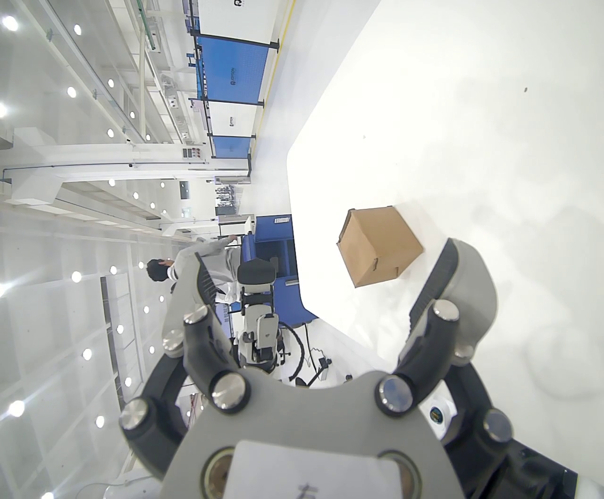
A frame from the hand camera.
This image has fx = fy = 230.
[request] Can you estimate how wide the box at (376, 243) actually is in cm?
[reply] 10.8 cm
